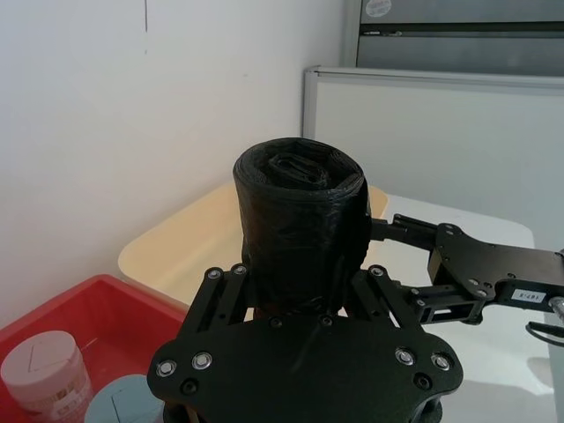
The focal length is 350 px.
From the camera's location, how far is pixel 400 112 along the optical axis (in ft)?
2.389

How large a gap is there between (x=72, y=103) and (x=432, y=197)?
697mm

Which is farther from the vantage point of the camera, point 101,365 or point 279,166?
point 101,365

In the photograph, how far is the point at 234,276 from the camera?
15.0 cm

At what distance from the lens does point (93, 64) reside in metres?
0.364

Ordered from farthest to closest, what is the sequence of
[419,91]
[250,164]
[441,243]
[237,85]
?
[419,91], [237,85], [441,243], [250,164]

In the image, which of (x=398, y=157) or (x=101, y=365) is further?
(x=398, y=157)

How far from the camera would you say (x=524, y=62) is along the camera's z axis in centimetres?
72.8

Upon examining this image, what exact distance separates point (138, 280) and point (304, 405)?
30.9 cm

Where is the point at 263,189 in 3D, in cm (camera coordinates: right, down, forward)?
(-0.6, -0.8, 11.7)

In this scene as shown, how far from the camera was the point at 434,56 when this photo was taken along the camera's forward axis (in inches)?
31.22

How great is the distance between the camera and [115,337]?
0.382m

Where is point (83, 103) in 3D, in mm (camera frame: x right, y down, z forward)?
(-210, -115, 365)

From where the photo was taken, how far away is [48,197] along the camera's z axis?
0.356 metres

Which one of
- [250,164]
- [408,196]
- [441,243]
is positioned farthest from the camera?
[408,196]

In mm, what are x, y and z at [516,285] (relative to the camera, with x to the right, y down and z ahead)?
(155, 48, 226)

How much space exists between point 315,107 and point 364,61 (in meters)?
0.201

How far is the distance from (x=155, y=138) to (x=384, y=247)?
1.309 ft

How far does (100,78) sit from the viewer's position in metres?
0.375

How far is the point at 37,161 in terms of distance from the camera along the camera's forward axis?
33.9 cm

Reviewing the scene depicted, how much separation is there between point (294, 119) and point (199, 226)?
1.275 feet

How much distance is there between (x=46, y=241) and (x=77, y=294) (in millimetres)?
69

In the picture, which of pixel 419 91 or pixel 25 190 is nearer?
pixel 25 190
